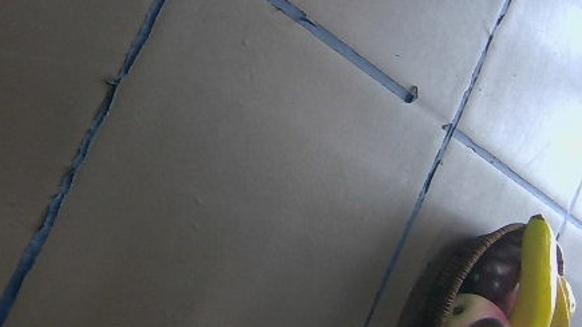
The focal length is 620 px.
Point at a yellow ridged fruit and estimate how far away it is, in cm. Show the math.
Pixel: (531, 316)
Opposite edges: (521, 282), (555, 288)
Span in the image = √((555 − 521)² + (288 − 282)²) = 35 px
Real span ≈ 3.8 cm
Depth = focal length × real span / span in the image = 620 × 3.8 / 35 = 67.3 cm
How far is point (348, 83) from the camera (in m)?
0.551
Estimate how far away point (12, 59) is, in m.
0.358
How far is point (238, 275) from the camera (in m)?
0.515
